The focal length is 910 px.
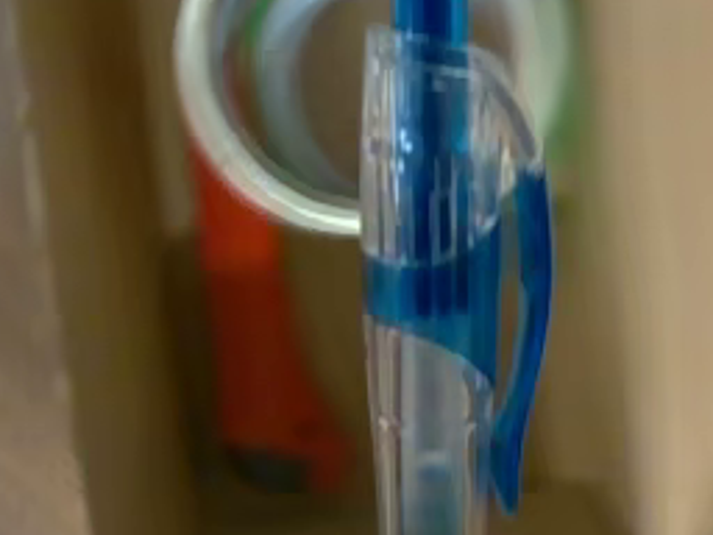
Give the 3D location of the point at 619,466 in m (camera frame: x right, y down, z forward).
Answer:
(0.090, 0.068, 0.301)

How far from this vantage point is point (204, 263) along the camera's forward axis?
30.9 cm

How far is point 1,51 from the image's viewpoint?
32.1 centimetres

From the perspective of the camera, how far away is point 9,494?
0.33 meters

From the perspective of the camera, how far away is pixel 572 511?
0.30 metres

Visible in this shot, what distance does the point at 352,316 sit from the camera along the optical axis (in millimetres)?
313

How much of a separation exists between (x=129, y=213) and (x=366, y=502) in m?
0.12

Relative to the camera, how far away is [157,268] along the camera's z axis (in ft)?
1.02

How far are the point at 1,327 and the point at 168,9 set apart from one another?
12.4cm

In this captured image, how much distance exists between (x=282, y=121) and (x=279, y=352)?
77 mm

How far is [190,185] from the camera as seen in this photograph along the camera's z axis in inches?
12.33

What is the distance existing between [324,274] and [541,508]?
108 mm

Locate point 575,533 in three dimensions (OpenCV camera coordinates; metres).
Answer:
(0.072, 0.087, 0.288)

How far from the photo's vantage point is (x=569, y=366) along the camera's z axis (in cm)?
30.8

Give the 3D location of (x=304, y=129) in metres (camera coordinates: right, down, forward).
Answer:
(-0.016, -0.046, 0.305)

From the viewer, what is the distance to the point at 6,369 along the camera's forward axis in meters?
0.33
